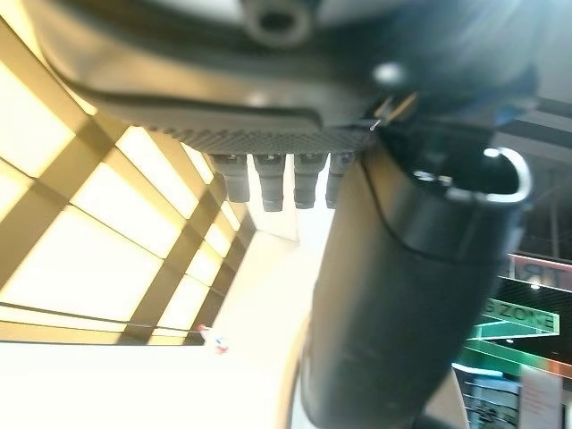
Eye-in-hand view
Tell me if the point at x=328, y=414 is nearer to the camera than 200 mm.
A: Yes B: No
A
Depth estimate for the point at x=437, y=19, please.
A: 41 mm B: 76 mm
A
What's the distance from my viewpoint to the point at x=332, y=154?
A: 95 mm B: 66 mm C: 195 mm D: 136 mm
A
Report the point-to-point distance between the point at x=146, y=124 and the point at x=437, y=19.
A: 32 mm B: 62 mm
B
Is the point at x=340, y=130 more than 30 mm from where the picture was taken?
A: No B: Yes
B
What's the distance to the point at x=382, y=260 from the camera position?
A: 62 mm B: 36 mm C: 20 mm
A
